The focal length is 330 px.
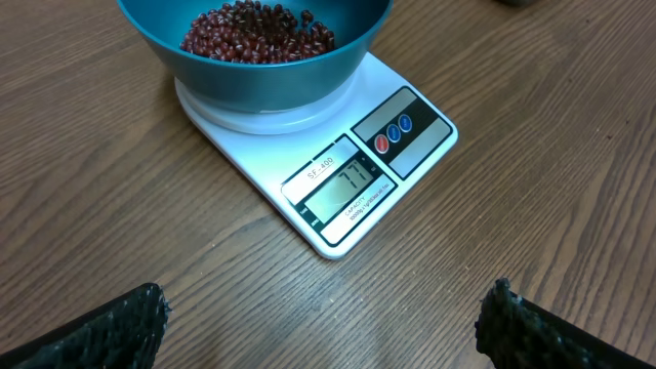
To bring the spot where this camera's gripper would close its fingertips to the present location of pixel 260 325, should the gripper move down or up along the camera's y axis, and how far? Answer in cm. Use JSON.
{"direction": "down", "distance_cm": 5.3}

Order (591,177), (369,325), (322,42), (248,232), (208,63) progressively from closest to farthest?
(208,63) → (369,325) → (248,232) → (322,42) → (591,177)

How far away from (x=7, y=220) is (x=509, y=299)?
0.296m

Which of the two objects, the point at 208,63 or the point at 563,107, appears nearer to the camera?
the point at 208,63

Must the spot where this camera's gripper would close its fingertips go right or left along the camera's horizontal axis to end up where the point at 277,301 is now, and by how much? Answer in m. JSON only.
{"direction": "left", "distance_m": 0.032}

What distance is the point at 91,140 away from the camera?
0.253 m

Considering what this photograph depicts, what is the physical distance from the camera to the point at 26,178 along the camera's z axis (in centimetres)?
23.5

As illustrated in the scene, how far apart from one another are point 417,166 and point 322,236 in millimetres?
91

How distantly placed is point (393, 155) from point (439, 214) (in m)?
0.057

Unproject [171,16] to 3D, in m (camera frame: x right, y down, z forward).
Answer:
(-0.114, -0.122, 0.238)

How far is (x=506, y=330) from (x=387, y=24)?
327 millimetres

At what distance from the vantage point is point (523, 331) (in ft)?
0.256

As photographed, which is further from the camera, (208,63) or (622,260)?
(622,260)

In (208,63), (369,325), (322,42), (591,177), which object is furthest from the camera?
(591,177)

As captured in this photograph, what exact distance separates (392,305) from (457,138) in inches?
5.97

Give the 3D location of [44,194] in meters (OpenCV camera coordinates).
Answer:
(-0.201, 0.006, 0.232)

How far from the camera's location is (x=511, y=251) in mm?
242

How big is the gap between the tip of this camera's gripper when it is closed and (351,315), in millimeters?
128

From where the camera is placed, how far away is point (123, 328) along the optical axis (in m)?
0.076

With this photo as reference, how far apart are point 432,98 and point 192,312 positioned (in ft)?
0.839

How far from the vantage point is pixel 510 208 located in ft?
0.844

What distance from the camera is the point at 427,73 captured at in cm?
31.4

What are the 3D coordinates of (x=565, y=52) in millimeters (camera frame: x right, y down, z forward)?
(247, -139, 345)

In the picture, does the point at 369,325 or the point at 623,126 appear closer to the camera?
the point at 369,325

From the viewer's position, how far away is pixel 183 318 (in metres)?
0.204

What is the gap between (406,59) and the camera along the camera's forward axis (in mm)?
320

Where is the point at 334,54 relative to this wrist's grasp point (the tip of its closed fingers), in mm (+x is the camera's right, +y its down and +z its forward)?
(4, -101, 76)
